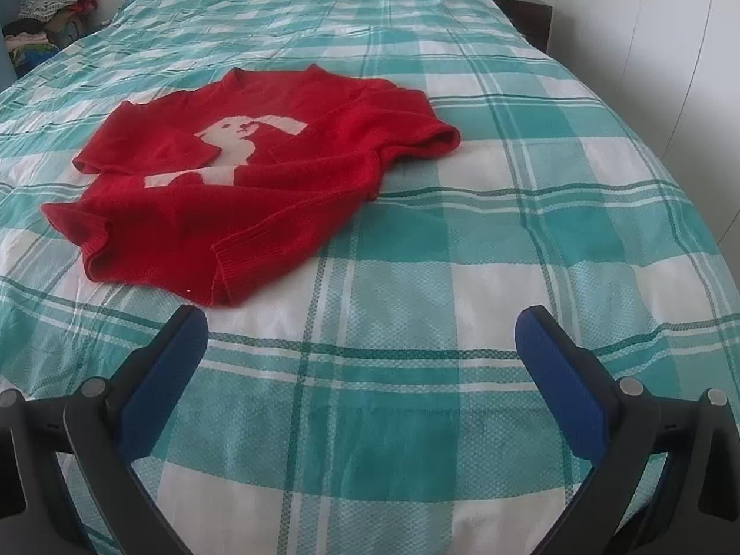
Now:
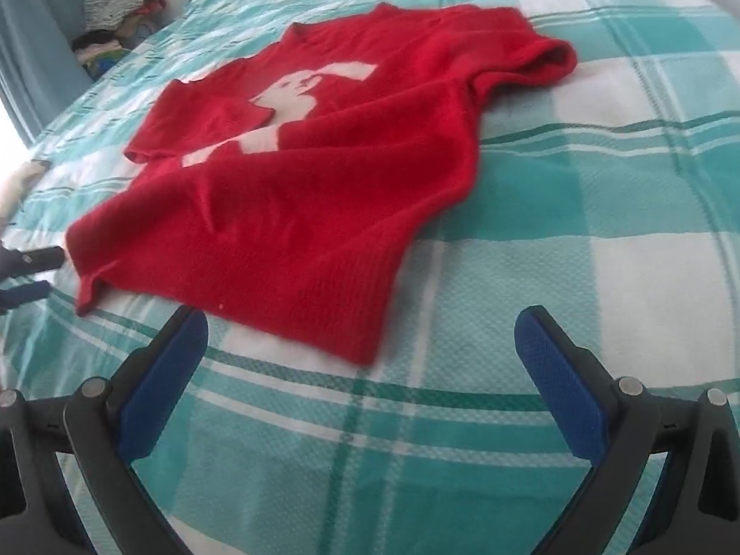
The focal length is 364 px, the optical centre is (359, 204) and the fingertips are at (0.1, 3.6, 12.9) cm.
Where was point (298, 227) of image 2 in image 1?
[253, 245]
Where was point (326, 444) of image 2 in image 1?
[288, 384]
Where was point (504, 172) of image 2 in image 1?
[394, 218]
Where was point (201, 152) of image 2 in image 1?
[162, 176]
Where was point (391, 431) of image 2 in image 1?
[329, 374]
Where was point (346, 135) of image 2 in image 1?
[287, 182]
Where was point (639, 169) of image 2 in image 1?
[493, 222]
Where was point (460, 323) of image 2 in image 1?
[363, 310]
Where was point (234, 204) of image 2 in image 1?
[203, 224]
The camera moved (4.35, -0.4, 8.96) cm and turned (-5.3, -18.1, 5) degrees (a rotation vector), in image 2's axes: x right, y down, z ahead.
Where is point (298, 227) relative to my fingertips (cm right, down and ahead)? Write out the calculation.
Match in image 1: (253, 245)
Lens distortion: small
Without the rotation = (253, 245) rotated by (5.3, 18.1, -5) degrees = (373, 214)
Parallax in x = 373 - 298 = 75 px
Pixels from centre = 373 - 359 = 14 px
Depth = (focal length · move right - pixels from centre · move ahead) / parallax = (364 · 4.35 - 14 · 8.96) / 75 = (1583.4 - 125.44) / 75 = 1457.96 / 75 = 19.4 cm
Right of the camera = (x - centre x) · depth / focal length = (298 - 359) · 19.4 / 364 = -3.3 cm
Down from the camera = (y - centre y) · depth / focal length = (227 - 204) · 19.4 / 364 = 1.2 cm
Offset = (right, down, depth) - fingertips = (-3.3, 1.2, 19.4) - (0.1, 3.6, 12.9) = (-3.4, -2.4, 6.5) cm
Would closing now pinch that exact spot? no
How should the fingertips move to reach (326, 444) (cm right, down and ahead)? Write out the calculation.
Match in image 1: (288, 384)
Lens distortion: too large to triangulate
Depth by eye ≈ 12.3 cm
Right of the camera ≈ -1.3 cm
Down from the camera ≈ 9.6 cm
Offset = (right, down, depth) - fingertips = (-1.3, 9.6, 12.3) - (0.1, 3.6, 12.9) = (-1.4, 6.0, -0.6) cm
Would closing now pinch that exact spot? no
